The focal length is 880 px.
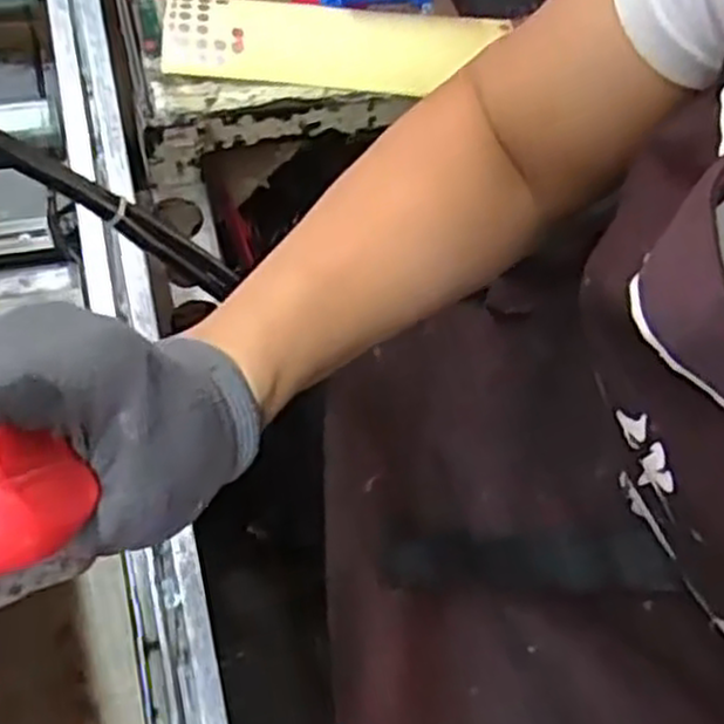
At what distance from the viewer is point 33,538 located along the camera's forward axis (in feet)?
0.739

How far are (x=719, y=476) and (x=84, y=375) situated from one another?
0.180 meters

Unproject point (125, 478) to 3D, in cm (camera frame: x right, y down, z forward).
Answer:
(-6.9, 3.3, 25.4)

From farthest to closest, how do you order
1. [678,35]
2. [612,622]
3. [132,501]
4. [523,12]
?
[523,12] → [612,622] → [678,35] → [132,501]

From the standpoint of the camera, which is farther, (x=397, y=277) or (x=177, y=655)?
(x=177, y=655)

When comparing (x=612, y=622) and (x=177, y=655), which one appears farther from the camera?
(x=177, y=655)

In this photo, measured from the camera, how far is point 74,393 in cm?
23.9

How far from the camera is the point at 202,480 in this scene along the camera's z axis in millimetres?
282

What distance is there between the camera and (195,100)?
620mm

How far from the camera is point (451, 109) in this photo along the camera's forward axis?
1.216 ft

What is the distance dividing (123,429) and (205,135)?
420 millimetres

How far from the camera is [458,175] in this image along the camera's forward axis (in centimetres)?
35.9

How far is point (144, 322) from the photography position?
58.0 centimetres

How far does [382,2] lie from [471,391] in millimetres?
352

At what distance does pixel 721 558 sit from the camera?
0.262 m

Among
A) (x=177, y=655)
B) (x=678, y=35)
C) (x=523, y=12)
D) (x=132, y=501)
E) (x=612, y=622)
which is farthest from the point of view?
(x=523, y=12)

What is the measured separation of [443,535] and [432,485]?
0.105 ft

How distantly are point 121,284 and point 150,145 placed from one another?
116 mm

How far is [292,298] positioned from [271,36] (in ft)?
1.276

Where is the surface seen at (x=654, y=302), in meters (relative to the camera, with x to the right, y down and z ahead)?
(0.072, -0.015, 0.219)

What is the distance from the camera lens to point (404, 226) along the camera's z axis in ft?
1.178

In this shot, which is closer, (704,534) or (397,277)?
(704,534)

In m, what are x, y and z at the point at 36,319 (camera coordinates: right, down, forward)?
(-0.094, -0.013, 0.250)
